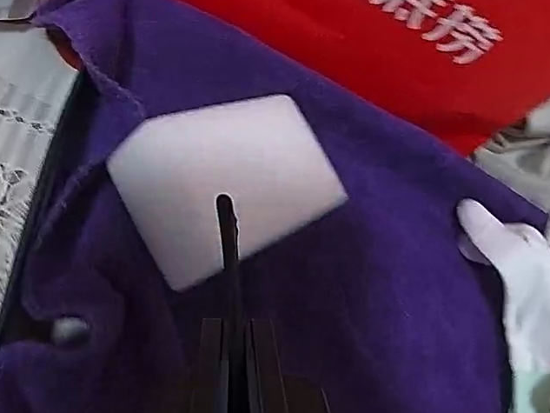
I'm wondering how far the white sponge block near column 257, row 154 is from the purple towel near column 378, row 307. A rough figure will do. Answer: 11 cm
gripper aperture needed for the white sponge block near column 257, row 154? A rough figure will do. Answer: 6 cm
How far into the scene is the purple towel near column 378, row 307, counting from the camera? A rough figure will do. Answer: 25 cm
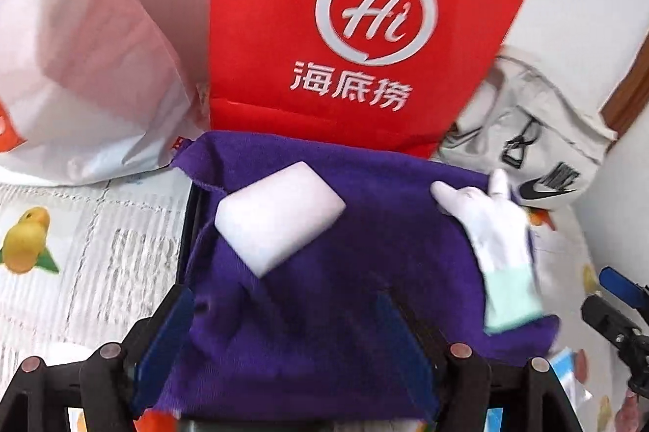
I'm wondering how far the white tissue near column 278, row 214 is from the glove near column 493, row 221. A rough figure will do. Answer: 20 cm
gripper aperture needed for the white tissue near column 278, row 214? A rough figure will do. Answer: 6 cm
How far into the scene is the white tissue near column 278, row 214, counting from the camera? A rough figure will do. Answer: 20 cm
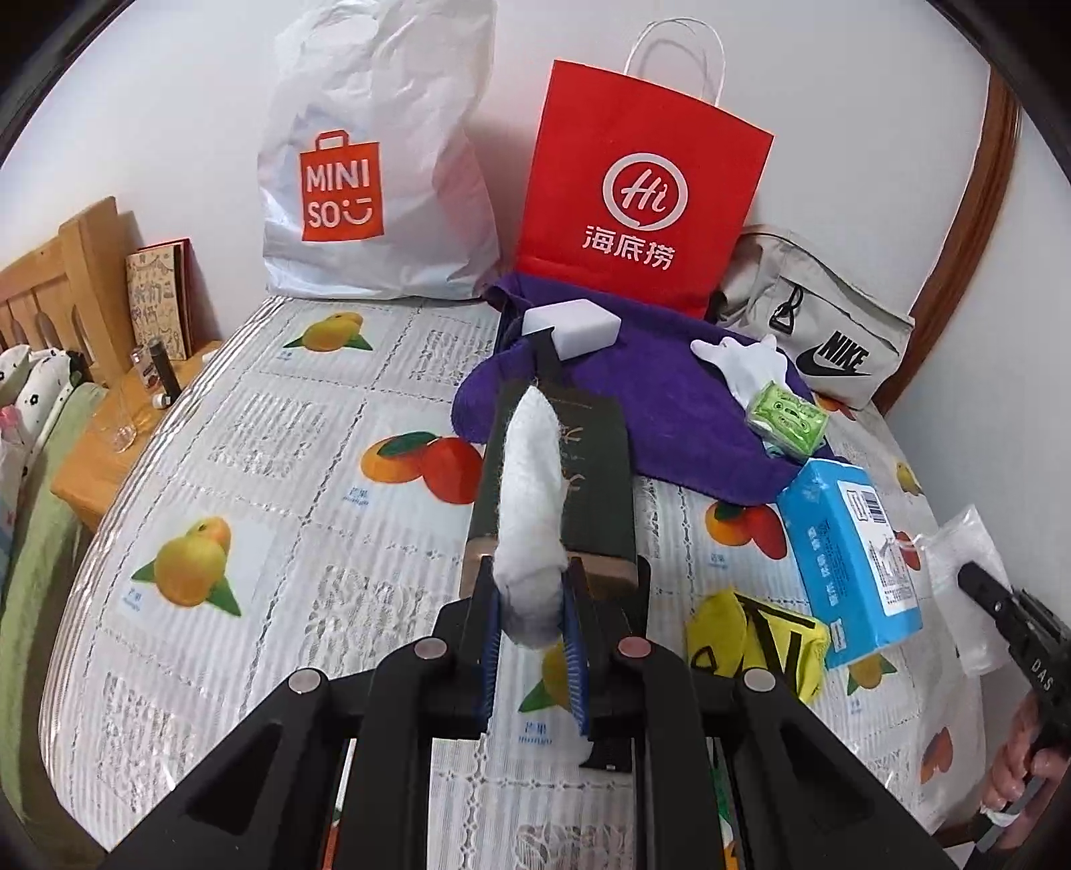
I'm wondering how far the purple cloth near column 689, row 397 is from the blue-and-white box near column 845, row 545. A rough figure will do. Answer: 20 cm
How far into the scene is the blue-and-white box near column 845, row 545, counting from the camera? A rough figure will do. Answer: 22 cm
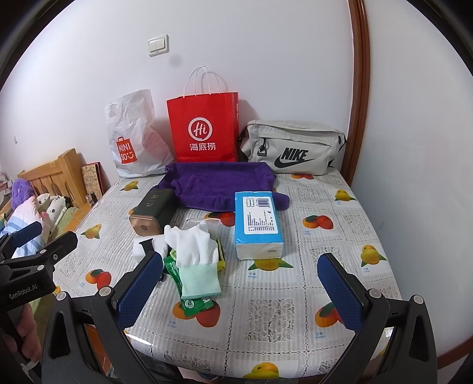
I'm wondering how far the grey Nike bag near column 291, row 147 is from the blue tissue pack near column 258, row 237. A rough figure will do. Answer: 38 cm
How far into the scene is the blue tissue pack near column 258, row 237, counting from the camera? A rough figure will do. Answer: 33 cm
